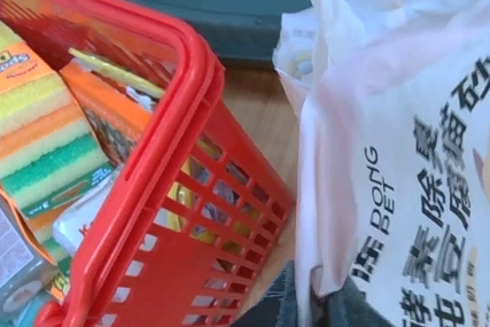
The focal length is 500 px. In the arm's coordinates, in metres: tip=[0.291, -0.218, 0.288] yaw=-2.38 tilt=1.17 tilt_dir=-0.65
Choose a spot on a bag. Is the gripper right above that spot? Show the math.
Bag: pixel (398, 60)
Where the gripper would land: (433, 318)
Gap right in the picture ≈ 0.027 m (measured parallel to the ground, though from here the point appears left of the landing spot)
Gap up in the picture ≈ 0.069 m
Picture right, in the arm's axes = (cos(yaw), sin(yaw)) = (cos(-2.38), sin(-2.38)) = (-0.724, -0.690)
Picture up, in the arm's axes = (-sin(yaw), cos(yaw)) = (0.690, -0.724)
Move = gap right × picture right + gap up × picture up = 0.027 × (-0.724, -0.690) + 0.069 × (0.690, -0.724) = (0.028, -0.069) m
New position = tip + move = (0.291, -0.218) + (0.028, -0.069) = (0.319, -0.287) m
Distance to move = √(0.028² + (-0.069)²) = 0.074 m
Lined up (within 0.02 m)? 0.074 ≥ 0.02, so no
